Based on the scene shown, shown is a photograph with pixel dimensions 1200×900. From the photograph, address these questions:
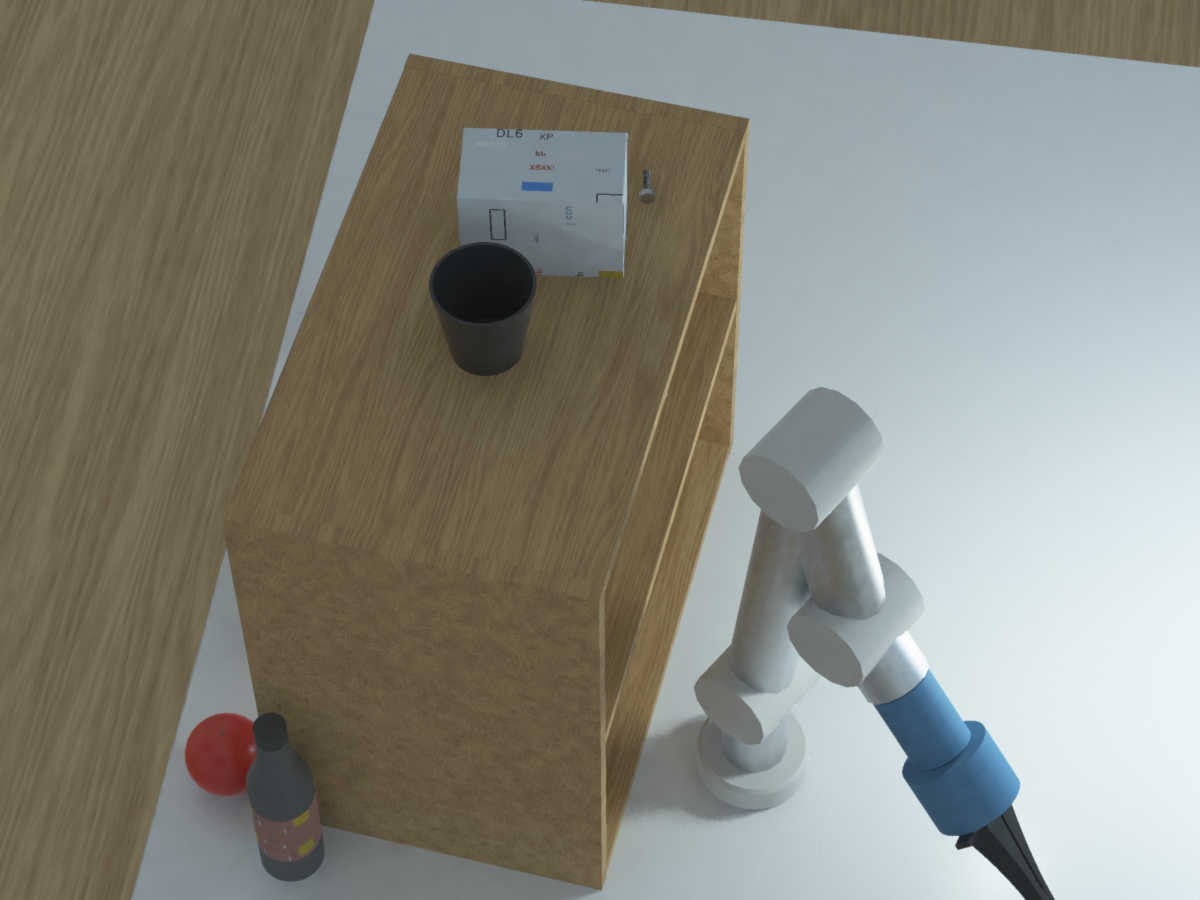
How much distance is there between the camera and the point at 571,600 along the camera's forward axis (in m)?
2.449

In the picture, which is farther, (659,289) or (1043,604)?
(1043,604)

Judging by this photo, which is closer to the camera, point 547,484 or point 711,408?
point 547,484

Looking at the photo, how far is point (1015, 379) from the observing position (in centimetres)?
318.3

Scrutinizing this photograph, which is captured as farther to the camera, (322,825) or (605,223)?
(322,825)

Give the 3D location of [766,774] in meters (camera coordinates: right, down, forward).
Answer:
(0.156, 0.304, 2.872)

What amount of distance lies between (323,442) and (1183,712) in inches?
36.58

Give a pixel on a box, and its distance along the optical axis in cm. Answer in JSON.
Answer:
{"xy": [547, 197], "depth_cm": 255.3}

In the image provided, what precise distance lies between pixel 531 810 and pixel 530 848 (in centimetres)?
7.3

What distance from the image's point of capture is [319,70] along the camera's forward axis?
4.566 metres

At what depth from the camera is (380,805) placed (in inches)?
110.99

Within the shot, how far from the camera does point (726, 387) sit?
3.037 meters

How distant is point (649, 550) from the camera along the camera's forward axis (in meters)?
2.754

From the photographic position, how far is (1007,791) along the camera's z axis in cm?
264.1

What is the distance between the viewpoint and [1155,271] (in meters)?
3.265

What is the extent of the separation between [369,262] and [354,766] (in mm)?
466

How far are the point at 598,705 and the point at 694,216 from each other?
1.434 ft

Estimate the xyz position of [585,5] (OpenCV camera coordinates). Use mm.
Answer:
(-17, -506, 3496)

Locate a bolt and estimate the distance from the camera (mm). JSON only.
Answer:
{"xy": [647, 192], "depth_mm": 2668}
